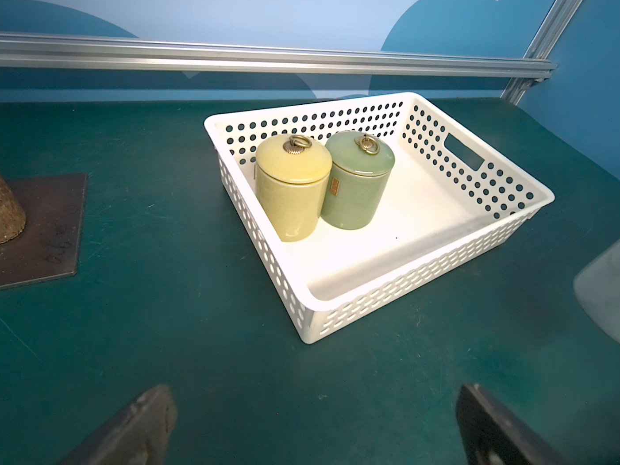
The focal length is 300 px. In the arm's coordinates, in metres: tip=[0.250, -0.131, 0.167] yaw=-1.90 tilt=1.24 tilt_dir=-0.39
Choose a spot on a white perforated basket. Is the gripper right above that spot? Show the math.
White perforated basket: at (337, 274)
Going straight down, the gripper lands at: (281, 464)
Gap right in the picture ≈ 0.048 m
Gap up in the picture ≈ 0.152 m
Picture right, in the arm's axes = (cos(yaw), sin(yaw)) = (cos(-1.90), sin(-1.90)) = (-0.323, -0.946)
Picture up, in the arm's axes = (-sin(yaw), cos(yaw)) = (0.946, -0.323)
Move = gap right · picture right + gap up · picture up = 0.048 · (-0.323, -0.946) + 0.152 · (0.946, -0.323) = (0.128, -0.095) m
Goal = tip + move = (0.250, -0.131) + (0.128, -0.095) = (0.378, -0.226) m
Length of the move = √(0.128² + (-0.095)²) = 0.159 m
Lined up (within 0.02 m)? 0.159 ≥ 0.02, so no
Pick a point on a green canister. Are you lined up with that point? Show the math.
Green canister: at (361, 154)
Going straight down, the gripper lands at: (281, 464)
Gap right in the picture ≈ 0.059 m
Gap up in the picture ≈ 0.232 m
Picture right, in the arm's axes = (cos(yaw), sin(yaw)) = (cos(-1.90), sin(-1.90)) = (-0.323, -0.946)
Picture up, in the arm's axes = (-sin(yaw), cos(yaw)) = (0.946, -0.323)
Move = gap right · picture right + gap up · picture up = 0.059 · (-0.323, -0.946) + 0.232 · (0.946, -0.323) = (0.200, -0.131) m
Goal = tip + move = (0.250, -0.131) + (0.200, -0.131) = (0.450, -0.262) m
Length of the move = √(0.200² + (-0.131)²) = 0.239 m
Lined up (within 0.02 m)? 0.239 ≥ 0.02, so no
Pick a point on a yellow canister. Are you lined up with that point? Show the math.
Yellow canister: at (293, 161)
Going straight down, the gripper lands at: (281, 464)
Gap right in the picture ≈ -0.011 m (measured parallel to the ground, though from here the point appears right of the landing spot)
Gap up in the picture ≈ 0.203 m
Picture right, in the arm's axes = (cos(yaw), sin(yaw)) = (cos(-1.90), sin(-1.90)) = (-0.323, -0.946)
Picture up, in the arm's axes = (-sin(yaw), cos(yaw)) = (0.946, -0.323)
Move = gap right · picture right + gap up · picture up = -0.011 · (-0.323, -0.946) + 0.203 · (0.946, -0.323) = (0.196, -0.055) m
Goal = tip + move = (0.250, -0.131) + (0.196, -0.055) = (0.446, -0.186) m
Length of the move = √(0.196² + (-0.055)²) = 0.204 m
Lined up (within 0.02 m)? 0.204 ≥ 0.02, so no
